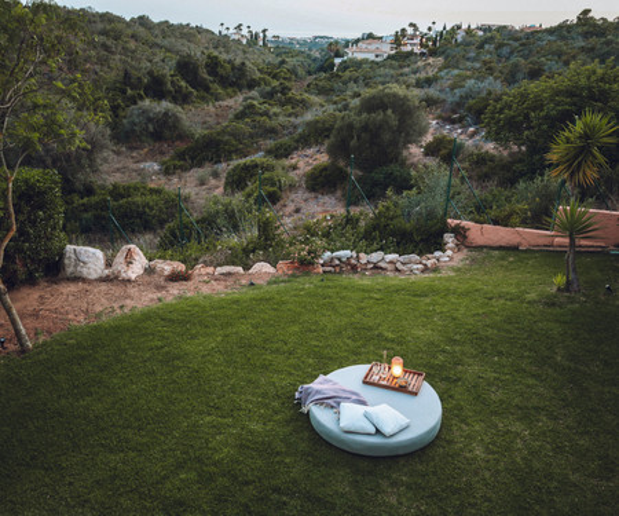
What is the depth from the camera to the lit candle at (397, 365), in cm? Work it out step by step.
Opposite edges: (396, 356), (396, 377)
Physical size across the line of sight ≈ 23.9 cm
Size in the image = 377 − 356 = 21 px
Focal length ≈ 430 px
Distance from the camera = focal length × physical size / size in the image = 430 × 23.9 / 21 = 489.4 cm
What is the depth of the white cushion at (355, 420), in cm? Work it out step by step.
Opposite edges: (339, 426), (374, 426)
Physical size across the line of sight ≈ 34.0 cm
Size in the image = 374 − 339 = 35 px
Distance from the camera = focal length × physical size / size in the image = 430 × 34.0 / 35 = 417.7 cm
